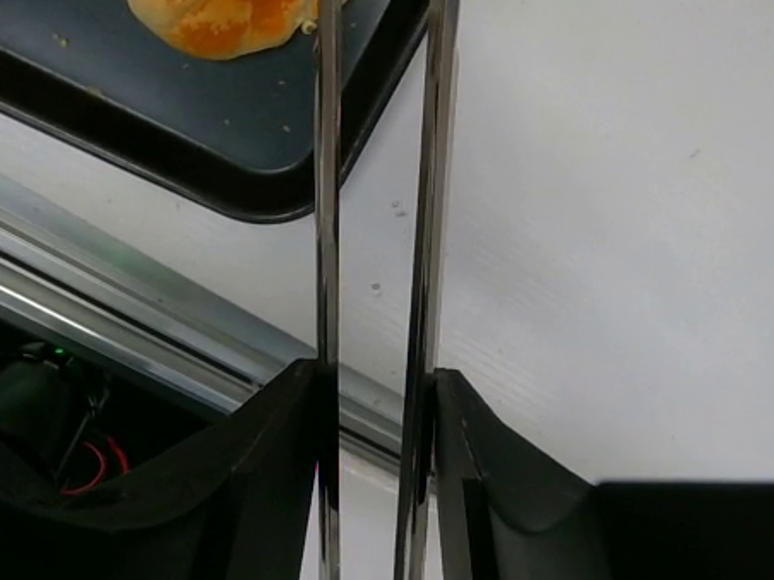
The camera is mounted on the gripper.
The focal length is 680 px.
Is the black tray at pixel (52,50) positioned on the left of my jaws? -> yes
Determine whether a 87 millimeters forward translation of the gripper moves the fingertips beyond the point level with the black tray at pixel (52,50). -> no
